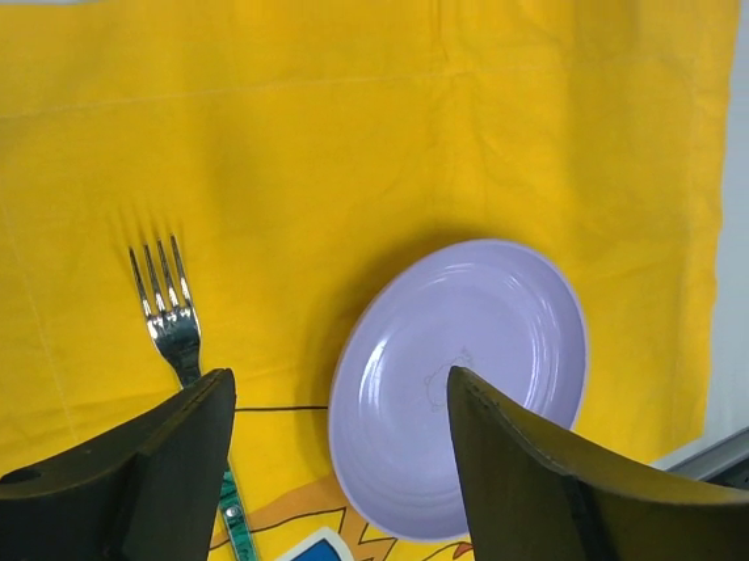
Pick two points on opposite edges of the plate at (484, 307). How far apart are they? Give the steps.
Physical size: about 19.3 cm
Opposite edges: (345, 493), (561, 273)
Apparent size = sqrt((561 - 345)^2 + (493 - 273)^2) = 308 px
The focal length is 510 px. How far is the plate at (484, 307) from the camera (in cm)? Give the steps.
Depth = focal length * physical size / apparent size = 510 * 19.3 / 308 = 32.0 cm
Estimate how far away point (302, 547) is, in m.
0.324
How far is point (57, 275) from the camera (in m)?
0.232
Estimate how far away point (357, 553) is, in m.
0.344
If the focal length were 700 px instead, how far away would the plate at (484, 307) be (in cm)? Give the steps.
Depth = focal length * physical size / apparent size = 700 * 19.3 / 308 = 43.9 cm
